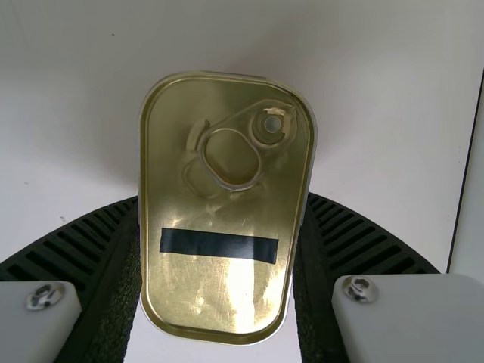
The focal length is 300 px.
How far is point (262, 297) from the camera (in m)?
0.099
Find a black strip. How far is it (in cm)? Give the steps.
Pixel: (177, 241)
Endpoints: (161, 239), (276, 251)
Span in pixels = √((276 - 161)² + (251 - 239)²) = 116 px
Real span ≈ 3.7 cm
Depth = focal length · real span / span in pixels = 300 · 3.7 / 116 = 9.6 cm
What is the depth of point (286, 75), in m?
0.136
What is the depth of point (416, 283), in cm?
6.3
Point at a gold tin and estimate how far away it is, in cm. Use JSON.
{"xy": [229, 139], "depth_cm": 8.8}
